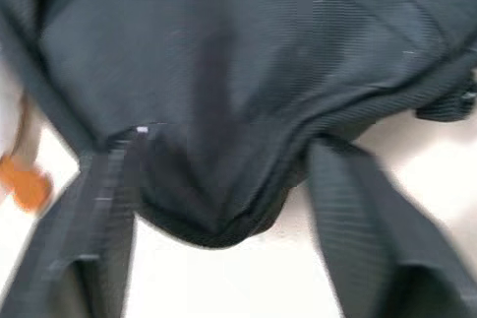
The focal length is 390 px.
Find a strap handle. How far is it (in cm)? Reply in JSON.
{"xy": [406, 290], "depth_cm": 5.8}
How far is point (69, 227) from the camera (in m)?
0.062
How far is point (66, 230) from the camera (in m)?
0.061
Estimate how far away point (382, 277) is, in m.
0.060
